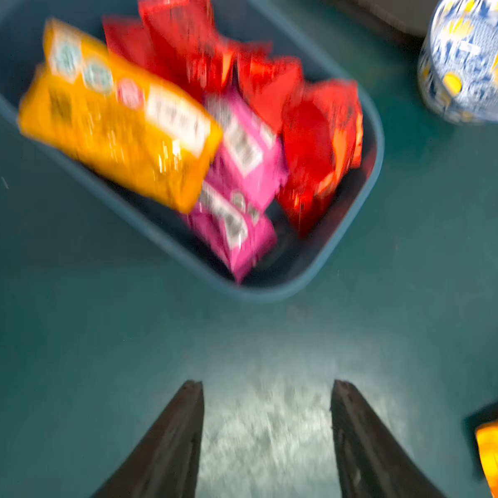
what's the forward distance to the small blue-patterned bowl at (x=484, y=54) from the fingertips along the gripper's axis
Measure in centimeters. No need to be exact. 26 centimeters
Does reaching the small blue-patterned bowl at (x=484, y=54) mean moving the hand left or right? Right
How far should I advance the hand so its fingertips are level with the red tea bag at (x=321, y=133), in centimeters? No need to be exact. 10 centimeters
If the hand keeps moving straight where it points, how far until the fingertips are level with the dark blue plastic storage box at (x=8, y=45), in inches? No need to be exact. 5 inches
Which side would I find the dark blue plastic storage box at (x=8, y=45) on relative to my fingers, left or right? Left
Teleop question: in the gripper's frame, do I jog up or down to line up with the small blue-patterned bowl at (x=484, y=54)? Up
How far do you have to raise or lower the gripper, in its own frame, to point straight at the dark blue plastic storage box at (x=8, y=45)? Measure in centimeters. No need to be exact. Up by 11 centimeters
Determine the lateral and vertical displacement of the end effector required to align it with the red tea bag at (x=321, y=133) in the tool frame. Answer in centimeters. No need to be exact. Right by 3 centimeters / up by 7 centimeters
